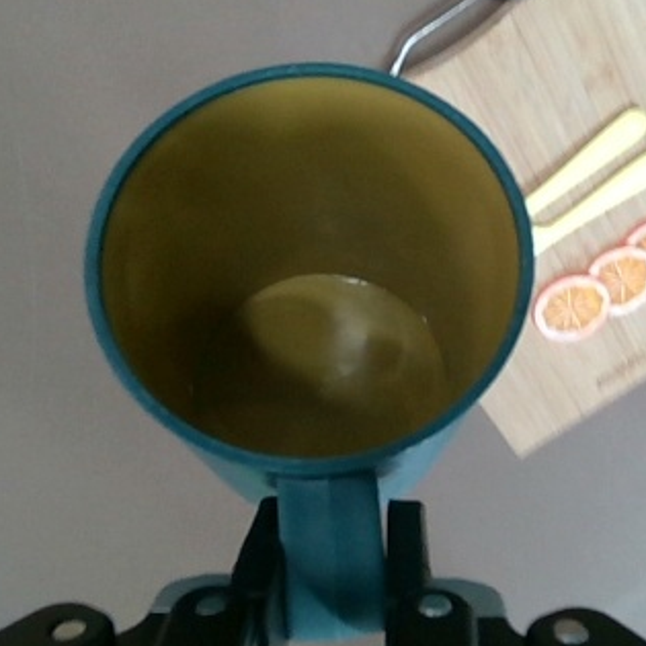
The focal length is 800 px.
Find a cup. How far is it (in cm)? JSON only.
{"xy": [312, 251], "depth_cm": 21.4}
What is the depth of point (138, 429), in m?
0.577
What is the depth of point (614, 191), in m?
0.554
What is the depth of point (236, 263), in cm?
20.5
